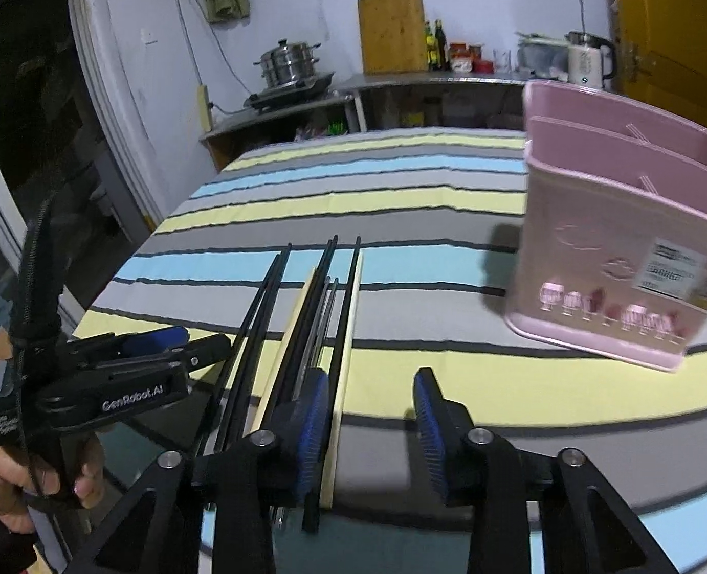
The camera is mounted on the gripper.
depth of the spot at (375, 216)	12.3 inches
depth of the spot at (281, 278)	10.7 inches
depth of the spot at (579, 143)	4.8 inches
